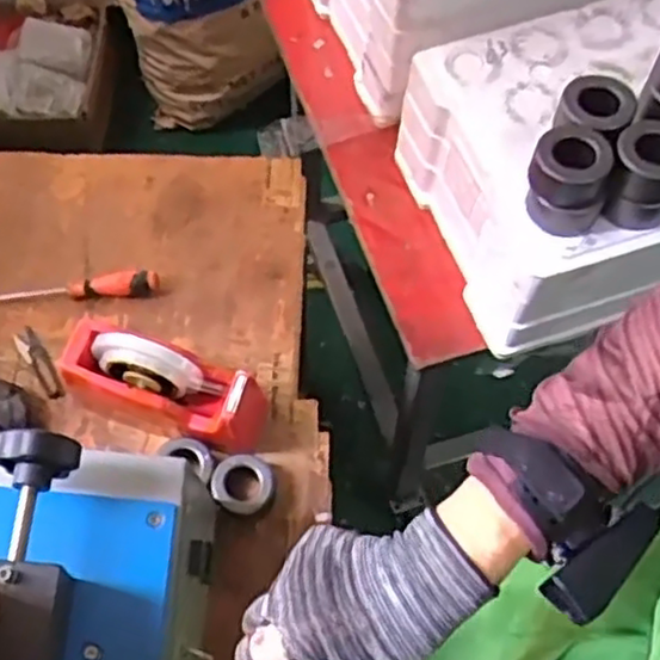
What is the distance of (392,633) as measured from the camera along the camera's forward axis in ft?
1.389

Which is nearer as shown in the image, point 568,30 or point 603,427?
point 603,427

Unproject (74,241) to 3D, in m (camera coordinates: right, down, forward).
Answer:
(-0.302, -0.104, 0.932)

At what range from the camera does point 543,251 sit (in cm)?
73.7

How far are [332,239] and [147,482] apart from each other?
2.915 ft

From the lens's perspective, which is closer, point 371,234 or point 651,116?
point 651,116

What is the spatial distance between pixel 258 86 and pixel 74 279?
0.946m

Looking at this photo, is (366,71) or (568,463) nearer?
(568,463)

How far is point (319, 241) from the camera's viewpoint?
149.3 centimetres

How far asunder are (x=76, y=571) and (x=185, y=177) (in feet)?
1.762

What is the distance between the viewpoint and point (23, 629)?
522 mm

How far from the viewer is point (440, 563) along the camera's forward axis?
432 millimetres

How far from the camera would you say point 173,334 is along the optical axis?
899 millimetres

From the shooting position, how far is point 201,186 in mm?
981

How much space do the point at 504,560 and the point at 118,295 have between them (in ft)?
1.986

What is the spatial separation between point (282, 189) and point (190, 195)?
0.370 ft

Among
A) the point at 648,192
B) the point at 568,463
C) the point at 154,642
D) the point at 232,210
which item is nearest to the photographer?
the point at 568,463

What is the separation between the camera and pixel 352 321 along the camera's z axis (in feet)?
4.693

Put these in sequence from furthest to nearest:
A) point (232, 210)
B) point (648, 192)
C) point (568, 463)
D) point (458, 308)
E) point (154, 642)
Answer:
point (232, 210) > point (458, 308) > point (648, 192) > point (154, 642) > point (568, 463)

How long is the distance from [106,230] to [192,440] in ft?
1.010

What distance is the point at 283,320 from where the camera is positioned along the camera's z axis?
916 mm

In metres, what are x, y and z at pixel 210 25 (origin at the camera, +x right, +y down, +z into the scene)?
(-0.230, -0.581, 1.529)

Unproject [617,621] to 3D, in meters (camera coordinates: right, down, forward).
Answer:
(0.164, 0.168, 0.486)
